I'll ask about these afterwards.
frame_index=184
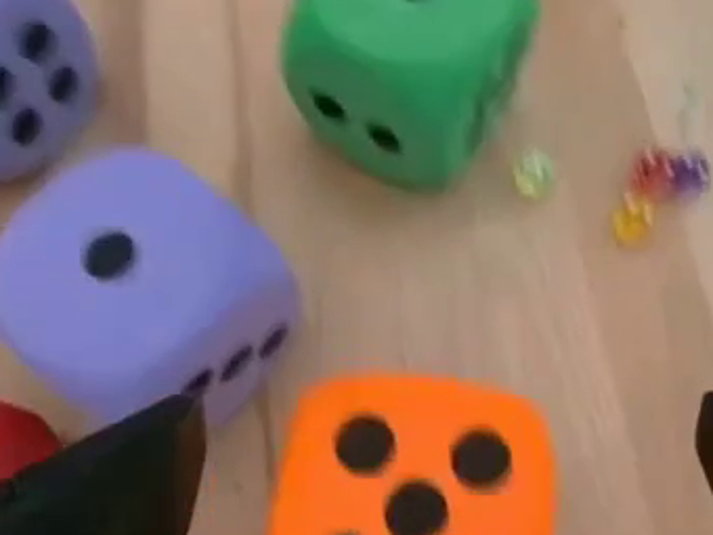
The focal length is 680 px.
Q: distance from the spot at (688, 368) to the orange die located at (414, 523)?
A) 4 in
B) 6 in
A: B)
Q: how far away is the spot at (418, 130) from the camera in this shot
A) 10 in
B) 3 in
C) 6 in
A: A)
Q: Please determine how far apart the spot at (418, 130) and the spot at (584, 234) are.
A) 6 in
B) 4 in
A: B)
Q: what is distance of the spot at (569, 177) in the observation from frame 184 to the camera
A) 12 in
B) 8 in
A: A)
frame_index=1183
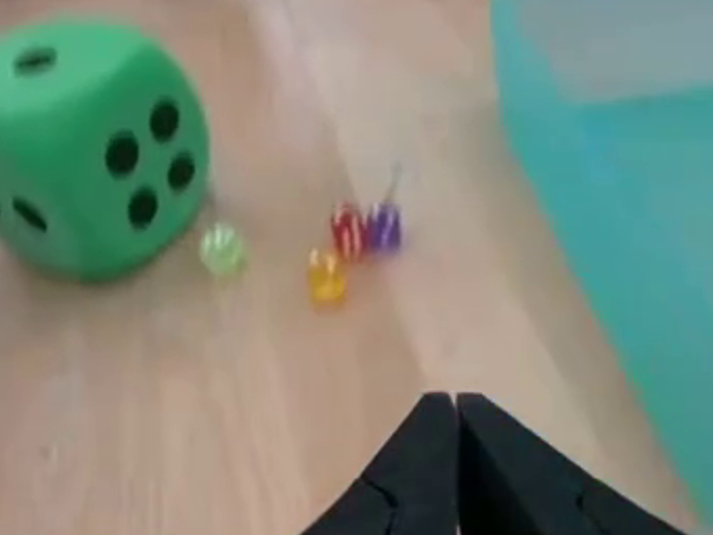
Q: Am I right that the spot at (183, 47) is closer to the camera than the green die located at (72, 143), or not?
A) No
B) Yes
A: A)
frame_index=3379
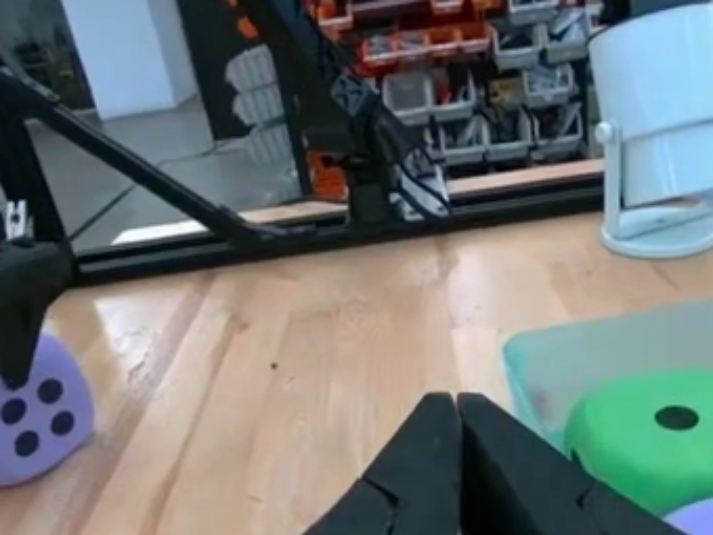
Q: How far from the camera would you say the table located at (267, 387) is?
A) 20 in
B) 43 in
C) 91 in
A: A)
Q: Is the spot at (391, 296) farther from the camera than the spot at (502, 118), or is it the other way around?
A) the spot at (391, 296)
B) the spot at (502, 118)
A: B)
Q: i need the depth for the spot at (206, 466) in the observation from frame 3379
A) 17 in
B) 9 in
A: A)
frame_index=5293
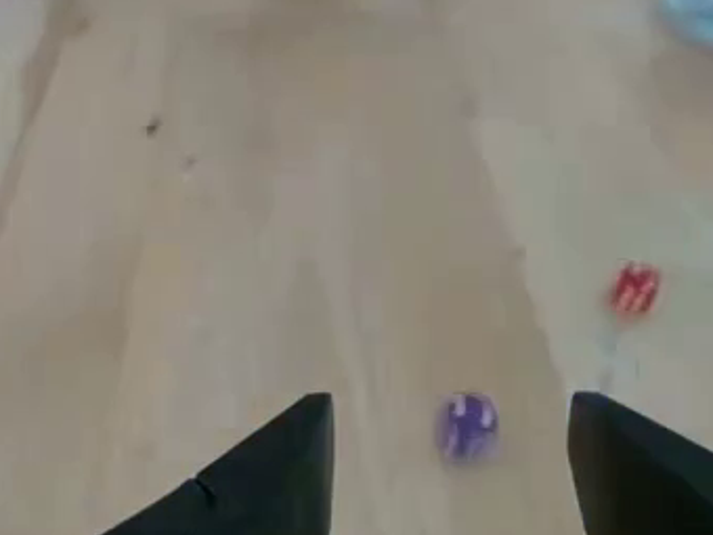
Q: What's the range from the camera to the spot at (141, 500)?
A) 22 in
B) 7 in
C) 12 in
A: B)
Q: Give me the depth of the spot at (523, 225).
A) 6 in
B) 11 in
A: B)
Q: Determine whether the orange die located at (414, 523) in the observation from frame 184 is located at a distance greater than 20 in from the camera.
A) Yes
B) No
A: B)
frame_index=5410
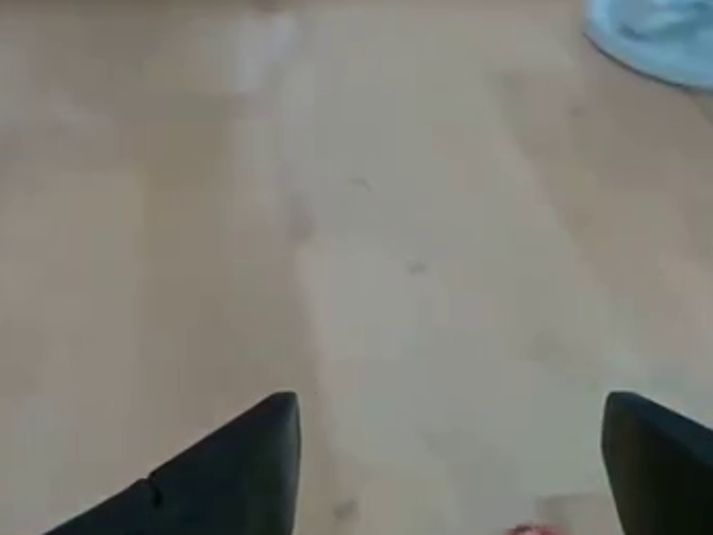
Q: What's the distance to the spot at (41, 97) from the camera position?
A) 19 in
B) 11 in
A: B)
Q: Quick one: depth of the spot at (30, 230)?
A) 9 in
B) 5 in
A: A)
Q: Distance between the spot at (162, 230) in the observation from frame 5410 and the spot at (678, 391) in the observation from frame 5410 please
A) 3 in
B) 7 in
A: B)
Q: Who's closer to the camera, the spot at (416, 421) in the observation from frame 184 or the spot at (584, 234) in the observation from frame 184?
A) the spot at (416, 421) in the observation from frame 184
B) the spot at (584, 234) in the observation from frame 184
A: A)
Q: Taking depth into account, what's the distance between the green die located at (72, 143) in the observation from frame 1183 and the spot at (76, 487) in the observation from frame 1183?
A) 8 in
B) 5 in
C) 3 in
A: B)
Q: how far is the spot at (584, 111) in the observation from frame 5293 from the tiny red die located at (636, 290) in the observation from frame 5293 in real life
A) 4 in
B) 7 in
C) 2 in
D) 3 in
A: A)
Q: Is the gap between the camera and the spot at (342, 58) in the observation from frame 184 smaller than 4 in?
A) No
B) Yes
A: A)
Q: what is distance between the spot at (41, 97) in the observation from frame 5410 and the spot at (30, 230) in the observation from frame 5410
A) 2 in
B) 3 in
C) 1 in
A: B)
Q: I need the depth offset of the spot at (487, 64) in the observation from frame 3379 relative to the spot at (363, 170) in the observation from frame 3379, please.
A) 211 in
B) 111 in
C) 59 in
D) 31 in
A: C)
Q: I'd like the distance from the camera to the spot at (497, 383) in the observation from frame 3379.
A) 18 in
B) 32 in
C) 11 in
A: A)
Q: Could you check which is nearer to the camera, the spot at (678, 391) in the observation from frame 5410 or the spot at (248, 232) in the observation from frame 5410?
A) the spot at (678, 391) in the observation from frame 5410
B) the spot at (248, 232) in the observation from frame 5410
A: A)
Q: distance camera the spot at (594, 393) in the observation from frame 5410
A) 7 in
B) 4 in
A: A)
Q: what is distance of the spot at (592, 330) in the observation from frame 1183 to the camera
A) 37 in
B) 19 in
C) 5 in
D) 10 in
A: D)
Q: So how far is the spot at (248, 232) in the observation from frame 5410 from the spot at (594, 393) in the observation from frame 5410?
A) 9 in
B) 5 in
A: B)
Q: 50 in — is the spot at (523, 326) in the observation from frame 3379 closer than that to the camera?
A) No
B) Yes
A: B)
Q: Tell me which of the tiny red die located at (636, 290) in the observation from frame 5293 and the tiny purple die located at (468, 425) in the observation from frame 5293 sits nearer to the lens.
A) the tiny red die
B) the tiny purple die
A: B)
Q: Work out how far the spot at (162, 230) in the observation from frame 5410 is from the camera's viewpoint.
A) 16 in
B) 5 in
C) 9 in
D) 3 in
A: C)
